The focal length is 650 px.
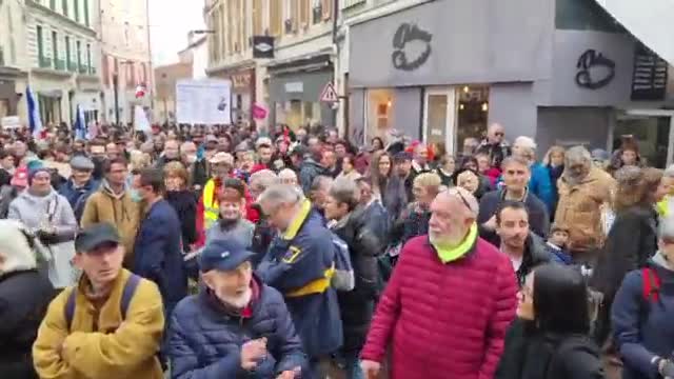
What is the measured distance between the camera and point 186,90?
48.2 feet

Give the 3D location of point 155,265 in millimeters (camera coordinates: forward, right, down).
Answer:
(4879, -1358, 571)

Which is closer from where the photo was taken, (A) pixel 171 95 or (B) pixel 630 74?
(B) pixel 630 74

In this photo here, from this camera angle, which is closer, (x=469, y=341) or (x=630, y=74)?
(x=469, y=341)

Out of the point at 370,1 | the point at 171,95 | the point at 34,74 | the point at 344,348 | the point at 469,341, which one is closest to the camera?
the point at 469,341

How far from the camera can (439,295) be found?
328 cm

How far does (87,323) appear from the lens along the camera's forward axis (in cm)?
288

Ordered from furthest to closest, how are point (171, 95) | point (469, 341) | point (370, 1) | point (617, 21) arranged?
point (171, 95)
point (370, 1)
point (617, 21)
point (469, 341)

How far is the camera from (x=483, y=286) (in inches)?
127

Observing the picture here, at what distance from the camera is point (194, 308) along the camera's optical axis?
285 centimetres

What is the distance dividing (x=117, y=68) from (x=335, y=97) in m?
41.3

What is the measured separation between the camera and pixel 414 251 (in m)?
3.44

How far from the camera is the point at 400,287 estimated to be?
11.4ft

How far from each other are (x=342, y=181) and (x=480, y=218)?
1216mm

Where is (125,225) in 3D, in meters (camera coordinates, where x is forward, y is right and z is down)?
(5.32, -1.72, 0.30)

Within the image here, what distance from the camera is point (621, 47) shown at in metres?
9.95

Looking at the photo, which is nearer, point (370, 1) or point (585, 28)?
point (585, 28)

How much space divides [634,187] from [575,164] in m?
1.18

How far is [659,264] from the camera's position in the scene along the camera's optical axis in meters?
3.24

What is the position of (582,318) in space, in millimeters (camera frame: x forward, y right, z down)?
(2574, 970, 509)

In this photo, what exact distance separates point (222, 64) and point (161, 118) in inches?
989

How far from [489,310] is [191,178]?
20.3ft

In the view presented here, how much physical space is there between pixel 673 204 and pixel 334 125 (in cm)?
1704
